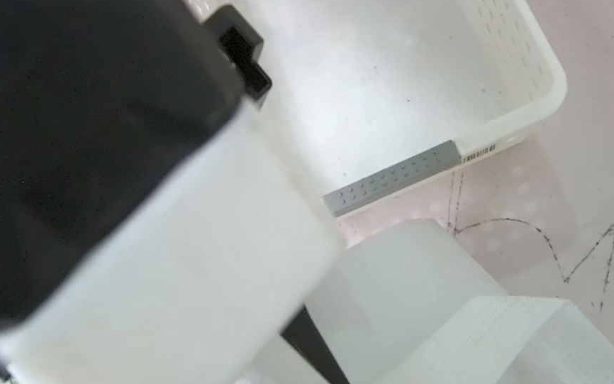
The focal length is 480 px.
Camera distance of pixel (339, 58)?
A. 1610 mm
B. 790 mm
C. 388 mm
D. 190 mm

C.

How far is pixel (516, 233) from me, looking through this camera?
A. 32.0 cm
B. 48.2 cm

A.

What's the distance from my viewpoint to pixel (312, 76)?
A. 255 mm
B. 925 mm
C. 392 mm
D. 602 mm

C.

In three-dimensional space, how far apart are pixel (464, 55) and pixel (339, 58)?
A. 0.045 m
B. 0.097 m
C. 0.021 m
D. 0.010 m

B.

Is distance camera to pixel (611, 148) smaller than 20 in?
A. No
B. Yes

B.

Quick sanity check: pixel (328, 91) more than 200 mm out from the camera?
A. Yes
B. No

A.

